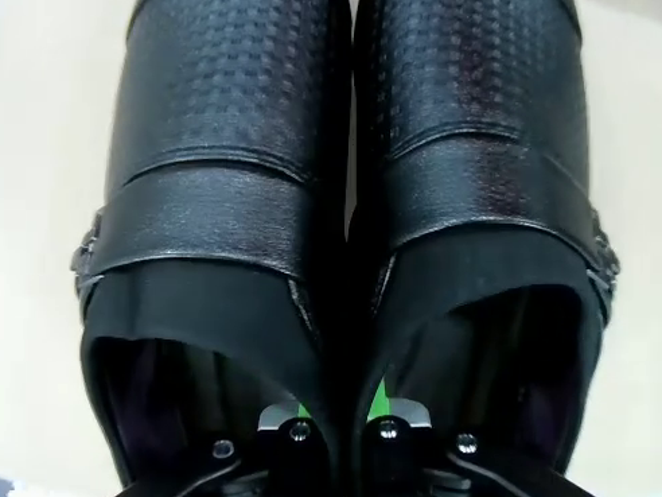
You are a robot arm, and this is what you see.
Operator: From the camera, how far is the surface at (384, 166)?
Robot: 13.8 centimetres
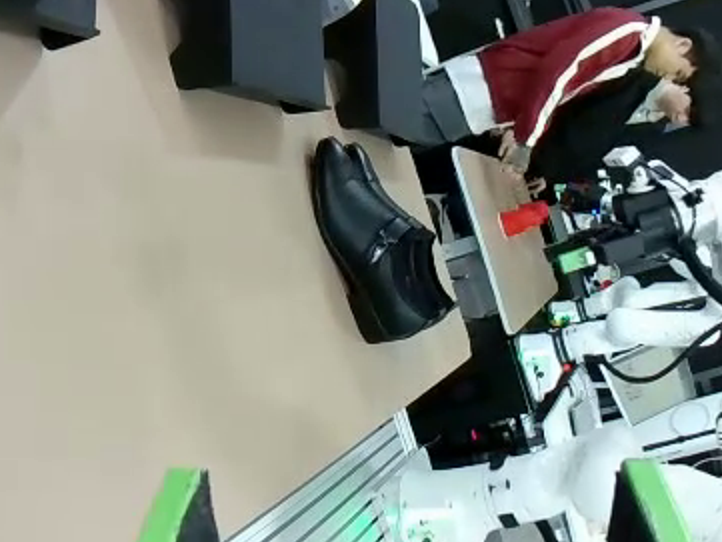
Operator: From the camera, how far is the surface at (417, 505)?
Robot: 111.2 centimetres
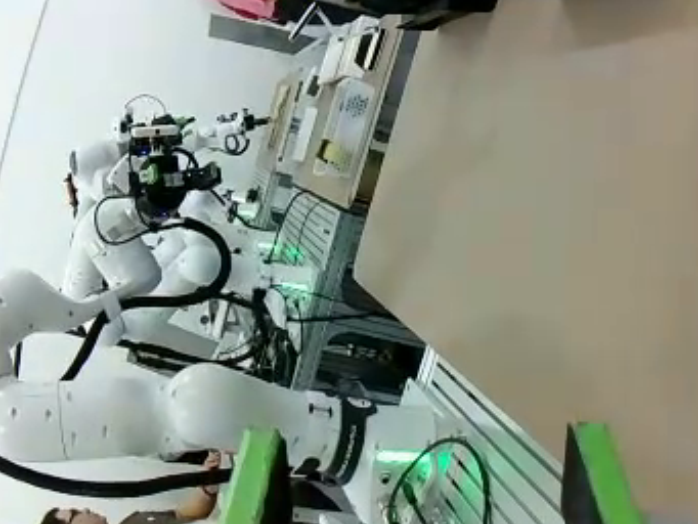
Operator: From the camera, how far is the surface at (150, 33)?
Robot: 415.8 centimetres
